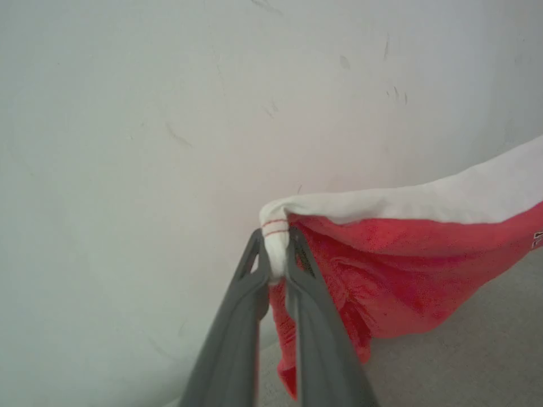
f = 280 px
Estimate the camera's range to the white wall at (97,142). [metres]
0.245 m
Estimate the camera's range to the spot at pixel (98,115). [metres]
0.237 m
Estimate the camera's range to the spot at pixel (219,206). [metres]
0.312 m
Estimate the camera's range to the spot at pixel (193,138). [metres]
0.273 m
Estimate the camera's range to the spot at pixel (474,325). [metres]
0.259 m
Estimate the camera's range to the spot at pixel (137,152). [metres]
0.260 m
